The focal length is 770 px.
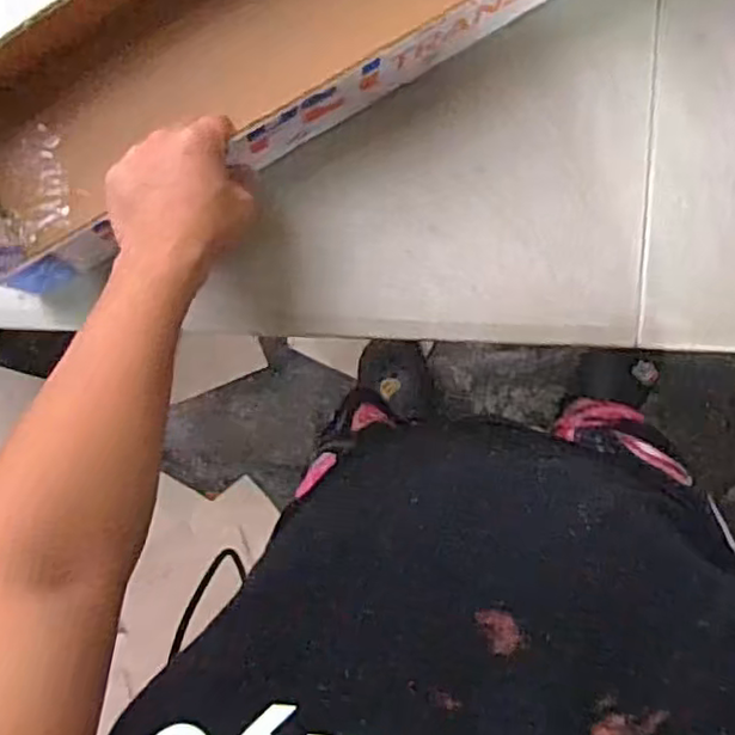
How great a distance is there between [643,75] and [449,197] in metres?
0.165

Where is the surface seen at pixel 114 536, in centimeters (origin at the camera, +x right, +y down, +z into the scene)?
(-12.9, 8.5, 38.3)

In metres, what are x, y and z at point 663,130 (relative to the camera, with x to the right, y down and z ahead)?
(0.217, -0.175, 0.574)

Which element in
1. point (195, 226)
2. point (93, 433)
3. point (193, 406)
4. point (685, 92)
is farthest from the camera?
point (193, 406)

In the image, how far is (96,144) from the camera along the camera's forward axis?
62.0 cm

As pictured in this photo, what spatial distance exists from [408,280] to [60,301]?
287 millimetres

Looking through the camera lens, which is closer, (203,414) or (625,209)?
(625,209)

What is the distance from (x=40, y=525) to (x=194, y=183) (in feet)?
0.771

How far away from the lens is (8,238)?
59.3cm

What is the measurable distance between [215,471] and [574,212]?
0.980 m

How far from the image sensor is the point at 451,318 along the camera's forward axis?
1.951 ft

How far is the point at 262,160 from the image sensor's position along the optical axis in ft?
1.840

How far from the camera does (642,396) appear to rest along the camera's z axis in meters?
1.351

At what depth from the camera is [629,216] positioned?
582 mm

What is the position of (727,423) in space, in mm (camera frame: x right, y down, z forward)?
(609, 94, 1342)

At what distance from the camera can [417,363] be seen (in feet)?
4.530

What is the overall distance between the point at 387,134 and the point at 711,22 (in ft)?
0.806

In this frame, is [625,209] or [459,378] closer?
[625,209]

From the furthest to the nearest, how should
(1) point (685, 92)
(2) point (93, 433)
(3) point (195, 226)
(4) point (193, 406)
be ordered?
(4) point (193, 406), (1) point (685, 92), (3) point (195, 226), (2) point (93, 433)

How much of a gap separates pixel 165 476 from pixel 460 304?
93.0 centimetres

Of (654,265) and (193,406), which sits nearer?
(654,265)

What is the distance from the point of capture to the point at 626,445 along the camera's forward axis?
647mm

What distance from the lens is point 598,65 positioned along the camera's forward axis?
0.582 meters
